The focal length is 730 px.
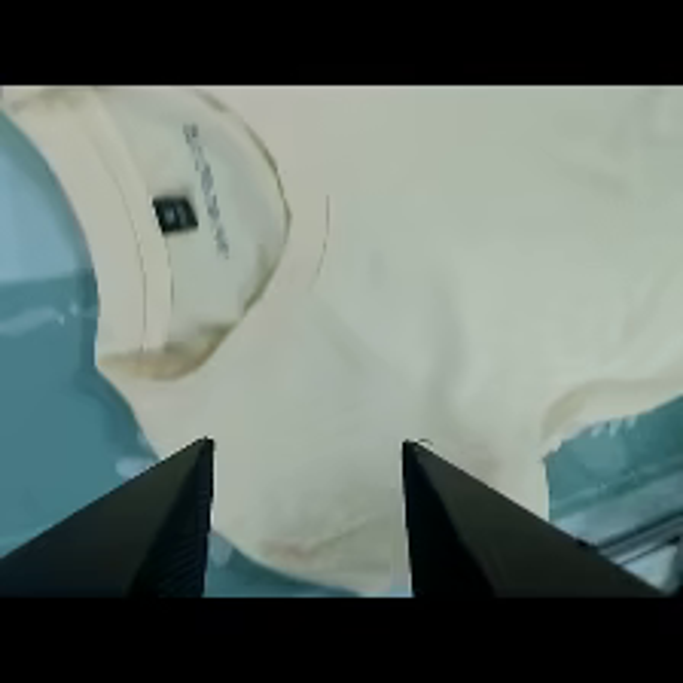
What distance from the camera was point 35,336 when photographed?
12.00 inches

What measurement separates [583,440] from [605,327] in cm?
9.0

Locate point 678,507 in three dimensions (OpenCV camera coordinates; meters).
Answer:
(0.316, 0.136, 0.643)

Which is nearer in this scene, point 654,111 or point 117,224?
point 117,224

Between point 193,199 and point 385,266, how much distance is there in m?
0.11

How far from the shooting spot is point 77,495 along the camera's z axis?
34.5cm

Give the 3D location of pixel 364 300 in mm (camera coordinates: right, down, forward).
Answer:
(24, -28, 382)

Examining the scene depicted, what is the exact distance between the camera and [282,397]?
38.0 centimetres

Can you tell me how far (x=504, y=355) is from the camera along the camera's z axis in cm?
44.9

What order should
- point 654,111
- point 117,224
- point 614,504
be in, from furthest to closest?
point 614,504 > point 654,111 > point 117,224

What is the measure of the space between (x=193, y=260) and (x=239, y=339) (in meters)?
0.05

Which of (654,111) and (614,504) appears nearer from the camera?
(654,111)

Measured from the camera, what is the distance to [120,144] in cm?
29.0

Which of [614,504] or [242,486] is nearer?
[242,486]

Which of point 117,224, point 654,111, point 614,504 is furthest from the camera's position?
point 614,504

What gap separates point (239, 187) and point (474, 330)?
0.17 metres

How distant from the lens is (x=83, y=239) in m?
0.30

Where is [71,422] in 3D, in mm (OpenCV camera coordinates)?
(-111, 31, 328)

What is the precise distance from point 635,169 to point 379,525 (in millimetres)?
268

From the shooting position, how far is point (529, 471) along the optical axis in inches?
20.05

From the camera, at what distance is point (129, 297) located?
0.32m

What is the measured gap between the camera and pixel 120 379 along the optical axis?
13.01 inches

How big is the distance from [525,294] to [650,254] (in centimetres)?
10.8
